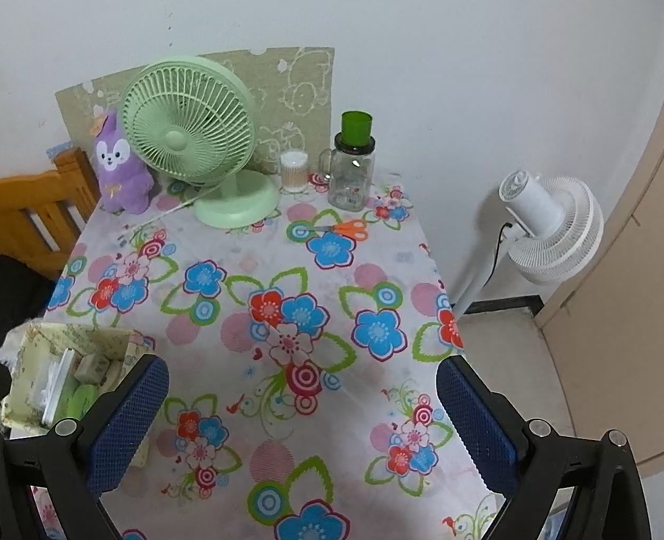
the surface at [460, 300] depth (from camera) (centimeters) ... 98.6
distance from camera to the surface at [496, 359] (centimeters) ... 123.6
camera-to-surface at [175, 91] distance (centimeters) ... 33.4
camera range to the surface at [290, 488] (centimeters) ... 31.5
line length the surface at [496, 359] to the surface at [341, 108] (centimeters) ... 117.8
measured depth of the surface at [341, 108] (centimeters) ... 60.3
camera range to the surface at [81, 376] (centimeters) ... 32.6
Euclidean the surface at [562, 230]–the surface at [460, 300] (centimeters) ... 43.6
